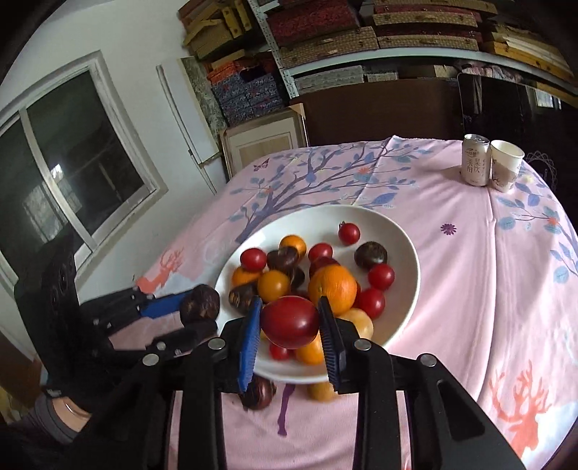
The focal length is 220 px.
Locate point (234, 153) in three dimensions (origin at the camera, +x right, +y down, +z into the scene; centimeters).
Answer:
(-39.0, -64.7, 141.6)

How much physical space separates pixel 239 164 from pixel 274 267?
4.454ft

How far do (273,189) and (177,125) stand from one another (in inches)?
45.99

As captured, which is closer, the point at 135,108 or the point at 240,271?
the point at 240,271

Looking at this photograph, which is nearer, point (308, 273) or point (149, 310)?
point (149, 310)

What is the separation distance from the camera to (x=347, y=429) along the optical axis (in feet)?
0.475

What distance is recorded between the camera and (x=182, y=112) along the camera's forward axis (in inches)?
45.65

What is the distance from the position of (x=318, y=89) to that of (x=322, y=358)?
130.3 cm

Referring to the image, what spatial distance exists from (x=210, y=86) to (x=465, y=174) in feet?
5.553

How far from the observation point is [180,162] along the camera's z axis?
49.85 inches

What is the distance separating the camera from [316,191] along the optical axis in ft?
1.499

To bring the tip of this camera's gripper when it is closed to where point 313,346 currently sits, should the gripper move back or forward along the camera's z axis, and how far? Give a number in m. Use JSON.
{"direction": "forward", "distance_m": 0.054}

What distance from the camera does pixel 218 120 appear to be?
1416mm

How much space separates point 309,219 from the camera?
0.346 metres

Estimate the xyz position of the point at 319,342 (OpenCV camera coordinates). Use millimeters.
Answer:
(26, 85, 184)

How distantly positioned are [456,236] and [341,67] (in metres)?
1.159

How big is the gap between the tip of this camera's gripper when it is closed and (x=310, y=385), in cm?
10.4

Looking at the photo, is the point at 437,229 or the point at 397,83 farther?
the point at 397,83

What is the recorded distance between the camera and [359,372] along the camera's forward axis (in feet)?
0.221

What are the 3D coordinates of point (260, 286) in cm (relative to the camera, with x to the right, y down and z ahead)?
(-3.4, 4.4, 24.4)

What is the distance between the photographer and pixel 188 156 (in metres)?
1.302

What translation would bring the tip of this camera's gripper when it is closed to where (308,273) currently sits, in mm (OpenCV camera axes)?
(22, -1, 159)

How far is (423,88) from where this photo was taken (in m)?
0.717

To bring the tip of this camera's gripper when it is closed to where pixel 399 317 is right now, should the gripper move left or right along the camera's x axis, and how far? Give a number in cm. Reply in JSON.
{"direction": "right", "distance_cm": 10.0}

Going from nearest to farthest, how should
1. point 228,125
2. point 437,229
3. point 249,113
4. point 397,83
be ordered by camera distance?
point 437,229, point 397,83, point 249,113, point 228,125

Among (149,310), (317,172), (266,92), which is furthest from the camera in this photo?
(266,92)

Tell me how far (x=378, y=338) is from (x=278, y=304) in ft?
0.380
